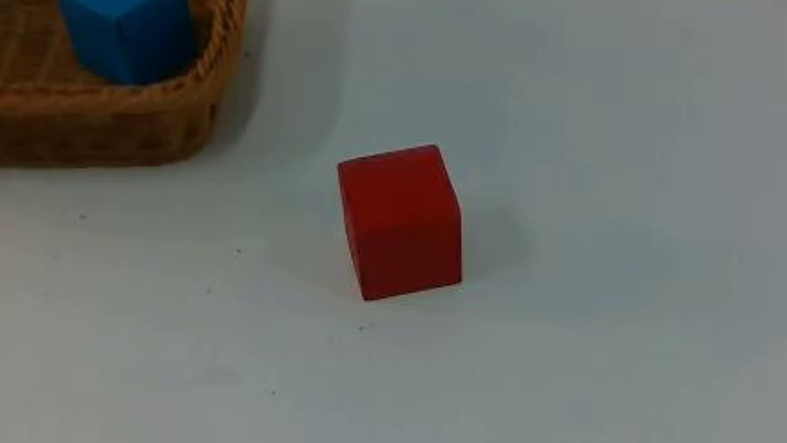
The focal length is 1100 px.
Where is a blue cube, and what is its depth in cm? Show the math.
Position in the image: (123, 9)
Edges: (70, 39), (187, 0)
Size in the image = √((187 - 70)² + (39 - 0)²) = 123 px
Real size ≈ 7.0 cm
Depth = focal length × real size / size in the image = 1100 × 7.0 / 123 = 62.6 cm
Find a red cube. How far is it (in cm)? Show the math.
Position in the image: (402, 208)
Edges: (390, 152), (416, 289)
Size in the image = √((416 - 390)² + (289 - 152)²) = 139 px
Real size ≈ 6.6 cm
Depth = focal length × real size / size in the image = 1100 × 6.6 / 139 = 52.2 cm
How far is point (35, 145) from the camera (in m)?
0.580
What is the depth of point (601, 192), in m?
0.571
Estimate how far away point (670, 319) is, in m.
0.514
